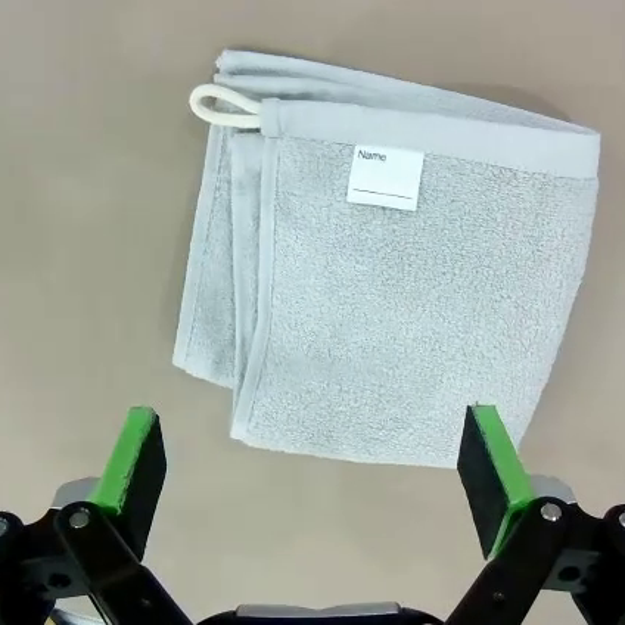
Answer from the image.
Operator: Is the white label at (x=385, y=174)'s width under 0.5 in?
Robot: no
Operator: Taking depth into account, what's the distance between the towel at (x=355, y=323) and the white label at (x=385, y=174)? Round it. Use a full sentence.
Robot: From the towel at (x=355, y=323) to the white label at (x=385, y=174) it is 3 in.
Operator: From this vantage point, how far off is the towel at (x=355, y=323)? Round it. Use a full sentence.
Robot: The distance from the camera to the towel at (x=355, y=323) comes out to 10 in.
